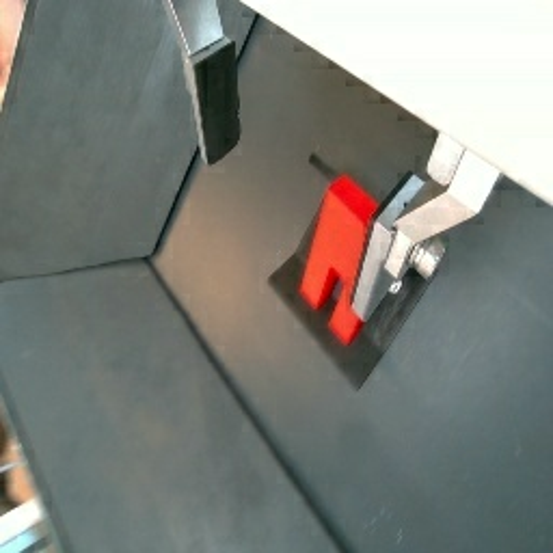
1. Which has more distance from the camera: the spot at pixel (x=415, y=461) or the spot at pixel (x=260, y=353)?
the spot at pixel (x=260, y=353)
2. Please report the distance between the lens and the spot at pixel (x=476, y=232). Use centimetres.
29.0 cm
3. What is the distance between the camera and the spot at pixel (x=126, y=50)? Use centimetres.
38.1 cm
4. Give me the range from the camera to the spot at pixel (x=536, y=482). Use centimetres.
27.1 cm
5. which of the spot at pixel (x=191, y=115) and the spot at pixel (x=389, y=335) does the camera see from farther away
the spot at pixel (x=191, y=115)
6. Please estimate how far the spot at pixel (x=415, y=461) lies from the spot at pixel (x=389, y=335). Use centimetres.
9.1 cm
